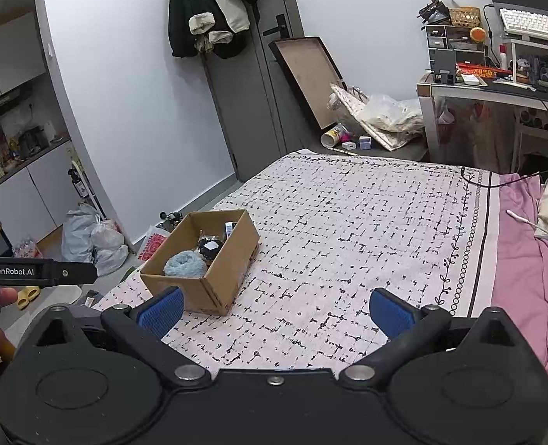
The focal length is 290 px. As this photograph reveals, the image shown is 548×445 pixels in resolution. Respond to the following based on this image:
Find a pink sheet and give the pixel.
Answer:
(524, 255)

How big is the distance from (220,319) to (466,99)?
106.8 centimetres

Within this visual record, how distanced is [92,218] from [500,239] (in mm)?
1843

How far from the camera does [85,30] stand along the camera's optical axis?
1.011 metres

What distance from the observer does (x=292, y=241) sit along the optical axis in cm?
59.9

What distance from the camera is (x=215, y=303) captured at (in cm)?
45.8

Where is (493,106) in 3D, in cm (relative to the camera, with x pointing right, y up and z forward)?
(78.5, 41.0, 75.1)

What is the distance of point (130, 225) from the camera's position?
1.535 m

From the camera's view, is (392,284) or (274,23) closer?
(392,284)

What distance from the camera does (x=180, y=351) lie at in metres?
0.417

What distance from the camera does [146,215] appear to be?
5.257ft

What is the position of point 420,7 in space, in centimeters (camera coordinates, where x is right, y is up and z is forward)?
(57.6, 84.4, 79.4)

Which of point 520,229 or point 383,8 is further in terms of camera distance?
point 383,8

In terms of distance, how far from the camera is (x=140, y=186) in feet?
5.049

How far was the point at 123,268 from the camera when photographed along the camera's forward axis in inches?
58.28

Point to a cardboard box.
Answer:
(225, 274)

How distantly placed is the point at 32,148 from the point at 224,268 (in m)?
2.627

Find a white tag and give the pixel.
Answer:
(211, 248)

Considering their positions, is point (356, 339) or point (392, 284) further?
point (392, 284)

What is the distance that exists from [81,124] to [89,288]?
0.907m
